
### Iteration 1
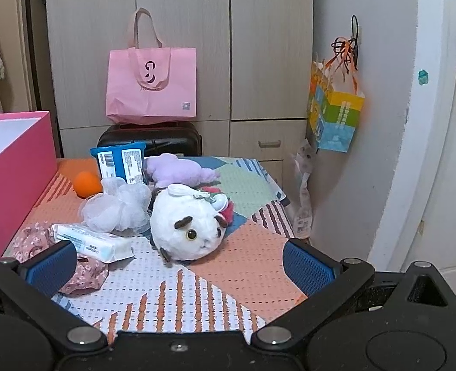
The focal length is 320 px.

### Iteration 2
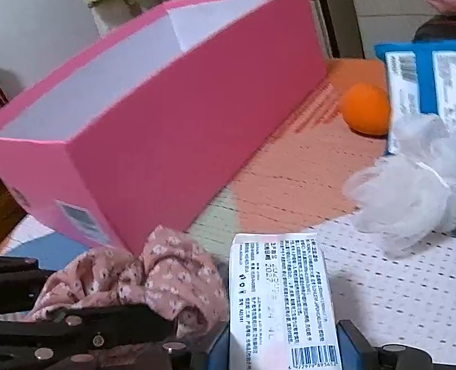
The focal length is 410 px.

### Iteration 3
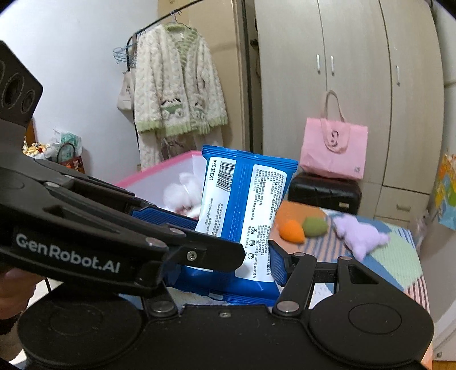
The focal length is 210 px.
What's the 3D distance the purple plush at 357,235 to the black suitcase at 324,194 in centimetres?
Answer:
62.0 cm.
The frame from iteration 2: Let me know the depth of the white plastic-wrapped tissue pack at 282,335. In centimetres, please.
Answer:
13.3 cm.
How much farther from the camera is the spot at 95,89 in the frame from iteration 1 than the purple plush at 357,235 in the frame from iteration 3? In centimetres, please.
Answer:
81.6 cm.
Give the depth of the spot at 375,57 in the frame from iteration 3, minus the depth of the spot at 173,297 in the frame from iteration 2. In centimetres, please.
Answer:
47.9 cm.
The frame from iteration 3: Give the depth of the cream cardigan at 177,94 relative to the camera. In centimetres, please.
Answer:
97.9 cm.
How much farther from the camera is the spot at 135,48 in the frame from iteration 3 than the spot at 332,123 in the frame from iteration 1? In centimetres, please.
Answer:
18.3 cm.
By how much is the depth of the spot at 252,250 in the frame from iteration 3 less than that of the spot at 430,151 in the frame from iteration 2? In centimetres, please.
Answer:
7.6 cm.
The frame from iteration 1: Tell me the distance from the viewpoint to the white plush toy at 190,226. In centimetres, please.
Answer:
31.8 cm.
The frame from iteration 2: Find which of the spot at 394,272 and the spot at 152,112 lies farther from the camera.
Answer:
The spot at 152,112.
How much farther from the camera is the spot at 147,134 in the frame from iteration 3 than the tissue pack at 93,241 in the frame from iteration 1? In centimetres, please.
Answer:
69.1 cm.
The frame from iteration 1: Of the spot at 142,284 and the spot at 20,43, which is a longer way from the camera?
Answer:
The spot at 20,43.
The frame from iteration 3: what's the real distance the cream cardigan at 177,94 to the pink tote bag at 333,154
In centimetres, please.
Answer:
82.4 cm.
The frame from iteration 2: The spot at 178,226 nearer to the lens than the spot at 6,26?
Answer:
Yep.
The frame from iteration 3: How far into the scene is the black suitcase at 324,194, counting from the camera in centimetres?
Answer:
88.2 cm.
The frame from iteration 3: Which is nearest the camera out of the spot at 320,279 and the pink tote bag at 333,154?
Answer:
The spot at 320,279.
